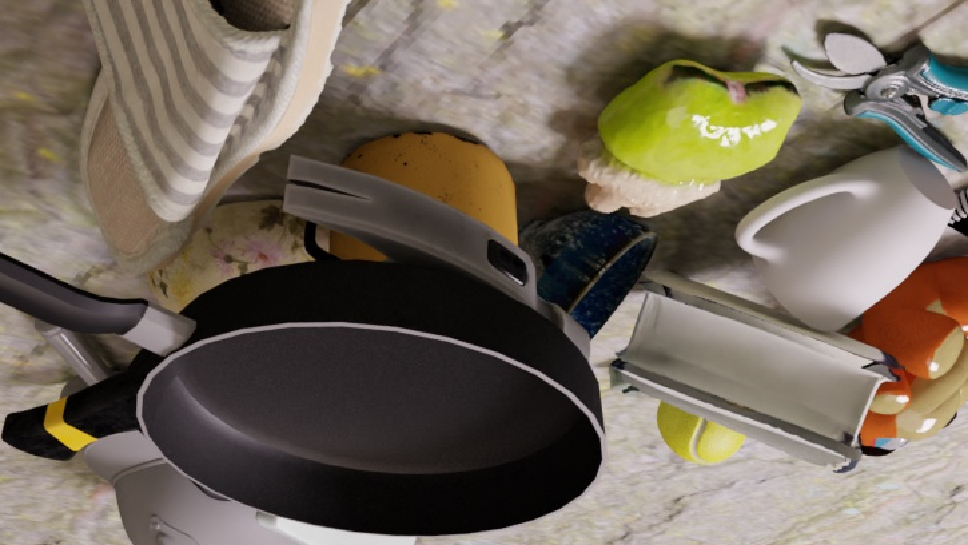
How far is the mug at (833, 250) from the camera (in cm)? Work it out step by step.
Edges: (768, 292), (936, 166)
Actual span ~ 11.0 cm
Apparent span = sqrt((936 - 768)**2 + (292 - 166)**2) = 210 px
Focal length ~ 1230 px
Distance from the camera = focal length * actual span / apparent span = 1230 * 11.0 / 210 = 64.4 cm
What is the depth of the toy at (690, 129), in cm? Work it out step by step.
Edges: (585, 200), (794, 84)
Actual span ~ 11.7 cm
Apparent span = sqrt((794 - 585)**2 + (200 - 84)**2) = 239 px
Distance from the camera = focal length * actual span / apparent span = 1230 * 11.7 / 239 = 60.2 cm
